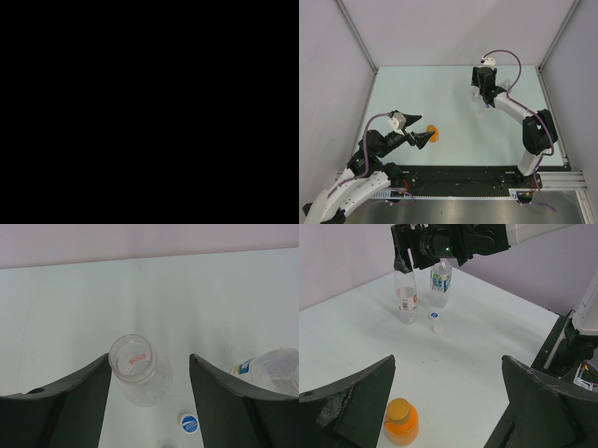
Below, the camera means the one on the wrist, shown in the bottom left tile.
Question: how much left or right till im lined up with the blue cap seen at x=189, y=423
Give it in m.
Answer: 0.062 metres right

